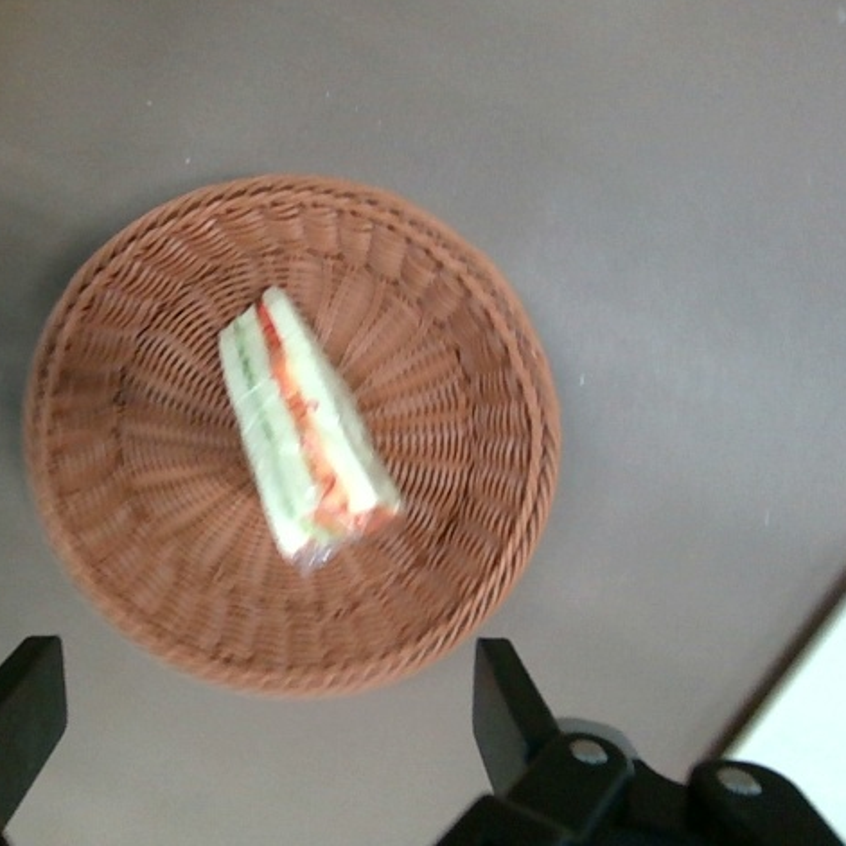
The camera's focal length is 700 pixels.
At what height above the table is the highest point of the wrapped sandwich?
13.0 centimetres.

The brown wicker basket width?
28.8 centimetres.

